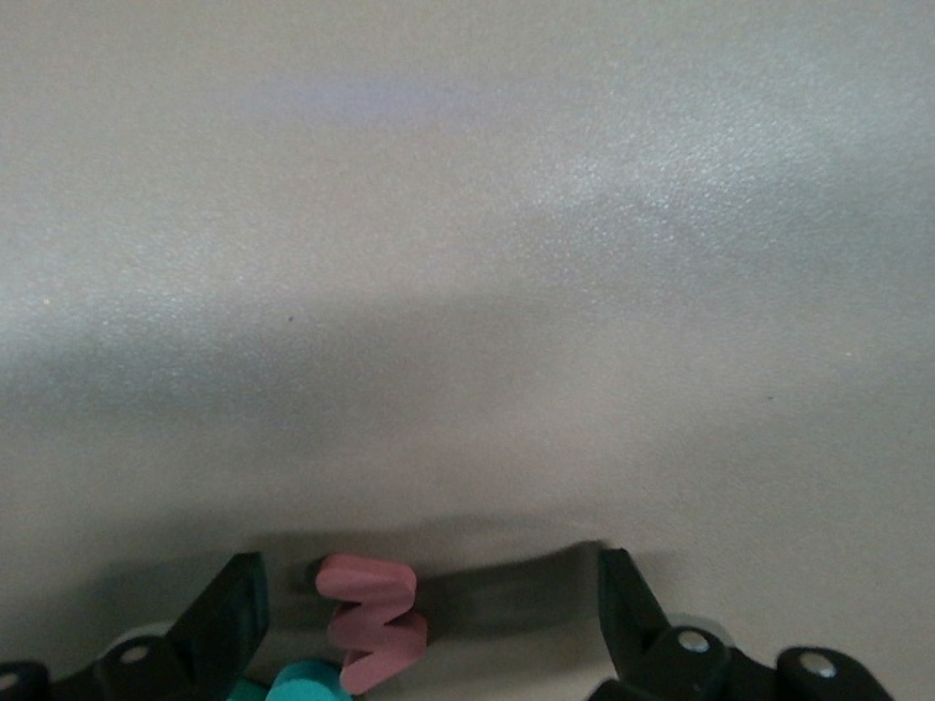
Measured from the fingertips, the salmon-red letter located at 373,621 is three centimetres away.
